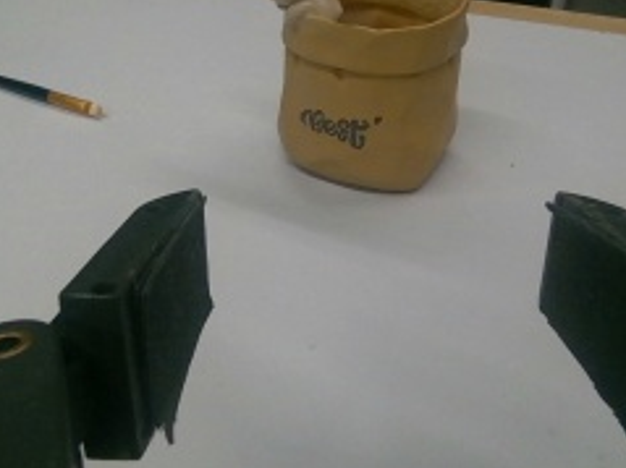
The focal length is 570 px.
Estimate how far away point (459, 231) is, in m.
0.237
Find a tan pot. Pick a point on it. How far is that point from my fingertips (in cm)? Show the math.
Where the fingertips would meet: at (371, 242), depth: about 11.2 cm
Tan pot: at (368, 113), depth: about 23.1 cm
Ahead = object depth - fingertip depth = 23.1 - 11.2 = 11.9 cm
Right of the fingertips: about 0.8 cm
Down from the fingertips: about -4.5 cm
Straight-line distance = sqrt(ahead^2 + right^2 + down^2) = sqrt(11.9^2 + 0.8^2 + (-4.5)^2) = 12.7 cm
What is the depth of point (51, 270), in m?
0.229
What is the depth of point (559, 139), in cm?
28.9
